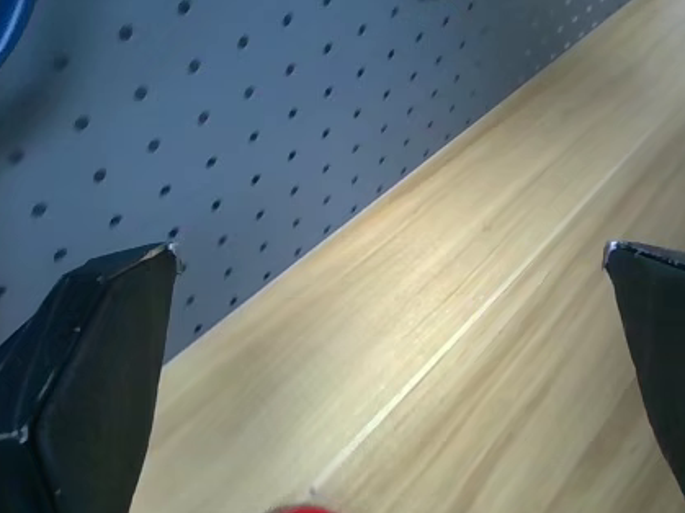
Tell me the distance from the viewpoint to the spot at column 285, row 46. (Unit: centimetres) 27.1
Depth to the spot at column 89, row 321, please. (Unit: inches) 2.9
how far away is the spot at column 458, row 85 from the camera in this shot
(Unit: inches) 16.0
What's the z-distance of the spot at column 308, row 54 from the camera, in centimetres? 28.4
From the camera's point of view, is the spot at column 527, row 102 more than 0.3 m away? yes
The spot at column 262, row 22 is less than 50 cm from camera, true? yes
